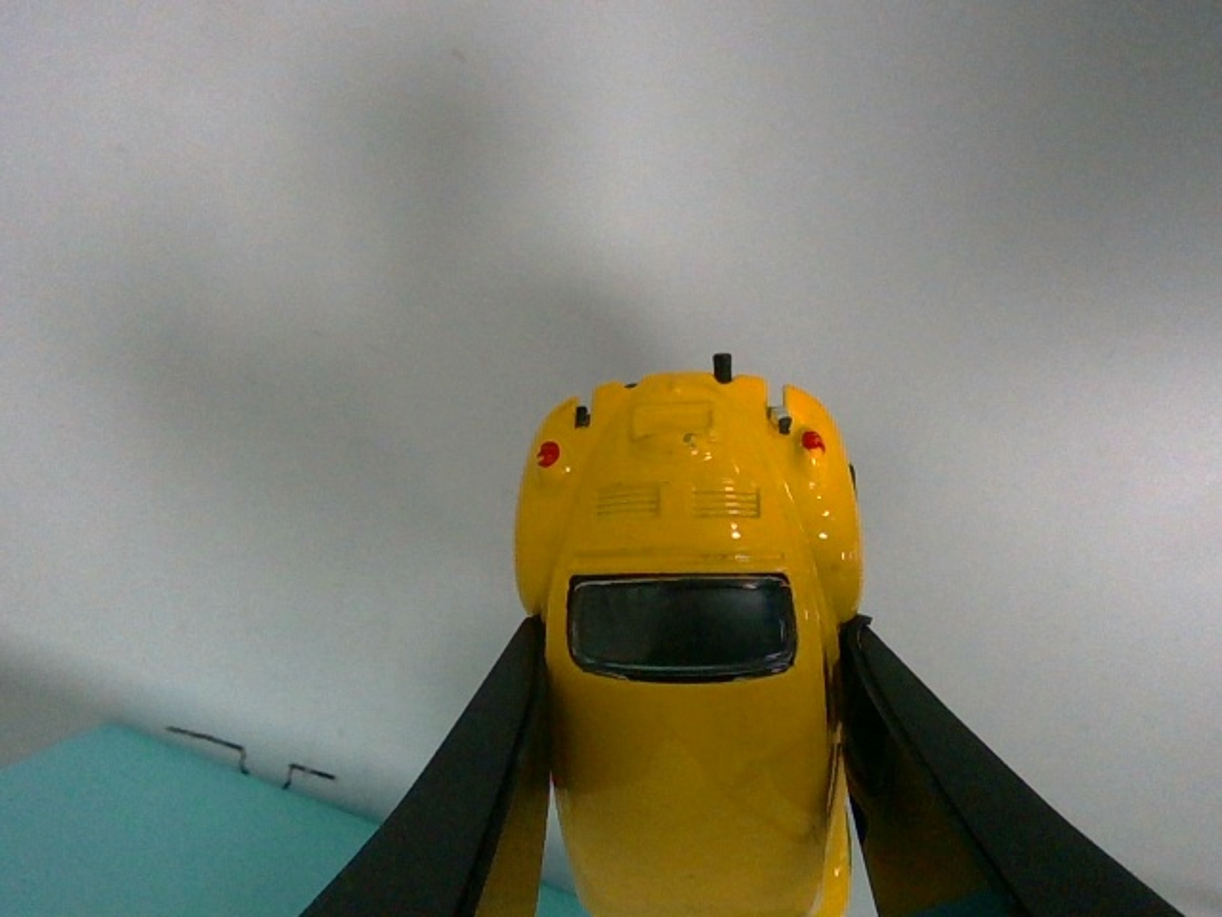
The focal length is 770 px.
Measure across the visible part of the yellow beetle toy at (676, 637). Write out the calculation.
Actual size ≈ 3.3 cm
Edge pixels: (547, 637), (837, 637)
Apparent size = 837 - 547 = 290 px
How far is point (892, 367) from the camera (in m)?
0.17
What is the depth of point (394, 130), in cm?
19.0
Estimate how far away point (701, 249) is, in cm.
18.1
